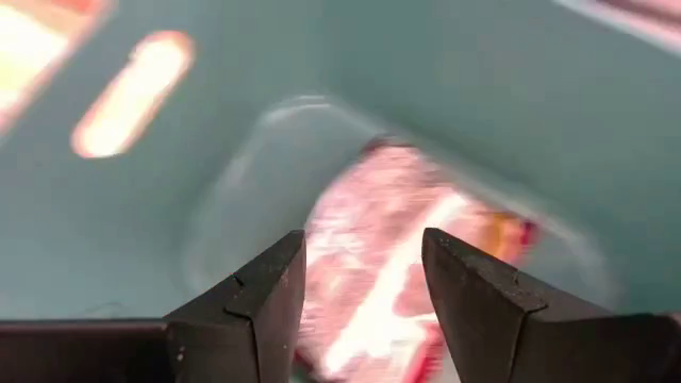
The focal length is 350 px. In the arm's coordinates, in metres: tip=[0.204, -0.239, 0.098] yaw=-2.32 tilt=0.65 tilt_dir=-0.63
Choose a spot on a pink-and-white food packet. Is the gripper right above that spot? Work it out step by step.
Pink-and-white food packet: pixel (387, 255)
Where the gripper would land: (372, 266)
Error right in the image: about 0.009 m
Error up in the image: about 0.006 m
Image right, in the arm's axes = (cos(yaw), sin(yaw)) = (cos(-2.32), sin(-2.32)) = (-0.681, -0.732)
Image up, in the arm's axes = (-sin(yaw), cos(yaw)) = (0.732, -0.681)
Move = error right * image right + error up * image up = 0.009 * (-0.681, -0.732) + 0.006 * (0.732, -0.681) = (-0.002, -0.011) m
Goal = tip + move = (0.204, -0.239) + (-0.002, -0.011) = (0.202, -0.250) m
Length of the move = sqrt((-0.002)^2 + (-0.011)^2) = 0.011 m
Lined up (within 0.02 m)? 0.011 < 0.02, so yes
